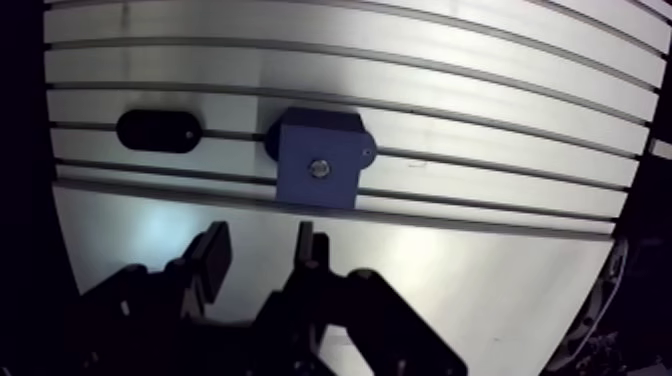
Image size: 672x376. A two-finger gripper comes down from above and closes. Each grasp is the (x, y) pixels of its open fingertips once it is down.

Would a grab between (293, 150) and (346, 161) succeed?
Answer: No

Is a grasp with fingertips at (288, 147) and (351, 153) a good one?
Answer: No

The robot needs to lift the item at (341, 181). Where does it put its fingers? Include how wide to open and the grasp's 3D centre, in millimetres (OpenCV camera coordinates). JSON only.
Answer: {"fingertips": [[273, 151], [366, 160]], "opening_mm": 90, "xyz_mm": [-12, -41, 367]}

